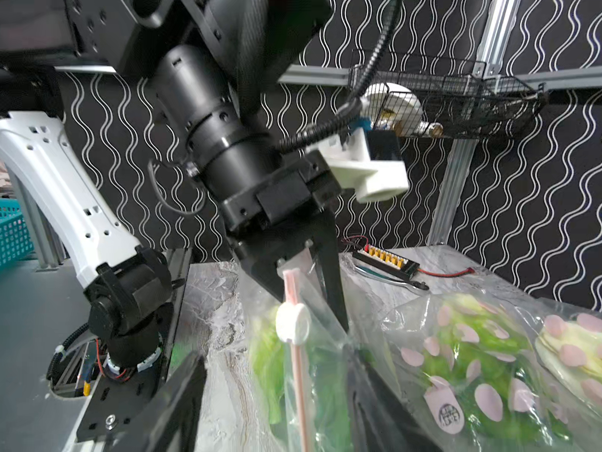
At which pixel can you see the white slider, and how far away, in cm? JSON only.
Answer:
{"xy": [291, 323], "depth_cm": 11.9}

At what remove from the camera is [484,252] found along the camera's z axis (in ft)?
2.33

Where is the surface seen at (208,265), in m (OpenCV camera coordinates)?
(-0.217, 0.086, 0.569)

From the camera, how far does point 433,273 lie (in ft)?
2.03

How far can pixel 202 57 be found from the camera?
6.38 inches

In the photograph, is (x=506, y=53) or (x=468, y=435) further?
(x=506, y=53)

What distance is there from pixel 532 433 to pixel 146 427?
33.4cm

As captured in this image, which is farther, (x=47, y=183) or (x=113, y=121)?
(x=113, y=121)

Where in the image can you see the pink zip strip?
(298, 384)

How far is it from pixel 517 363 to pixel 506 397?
0.122ft

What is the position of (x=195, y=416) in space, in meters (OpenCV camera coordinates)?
(-0.036, 0.060, 0.083)

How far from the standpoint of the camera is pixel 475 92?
2.125 feet

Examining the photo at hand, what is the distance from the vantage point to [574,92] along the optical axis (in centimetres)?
53.6

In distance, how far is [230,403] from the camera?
12.25 inches

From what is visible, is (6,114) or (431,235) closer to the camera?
(6,114)

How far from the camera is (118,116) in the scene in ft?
1.56

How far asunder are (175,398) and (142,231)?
2.006 feet

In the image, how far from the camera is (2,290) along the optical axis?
42.6cm

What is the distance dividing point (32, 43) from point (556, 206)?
0.84 m
